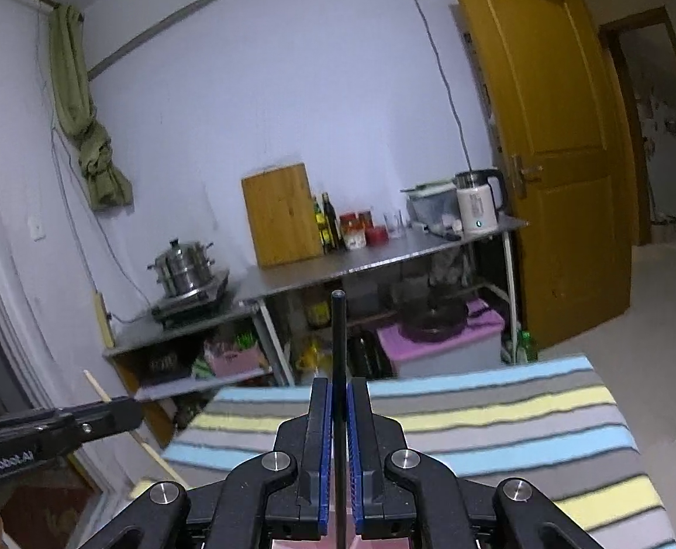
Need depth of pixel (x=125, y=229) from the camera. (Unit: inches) approximately 63.4 in
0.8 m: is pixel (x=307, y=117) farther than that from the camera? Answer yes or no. yes
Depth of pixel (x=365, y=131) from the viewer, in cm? approximately 161.5 cm
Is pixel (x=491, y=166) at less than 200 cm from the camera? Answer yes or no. yes
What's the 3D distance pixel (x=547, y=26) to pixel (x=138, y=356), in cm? approximately 245.7 cm
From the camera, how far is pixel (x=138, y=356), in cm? approximately 142.7 cm
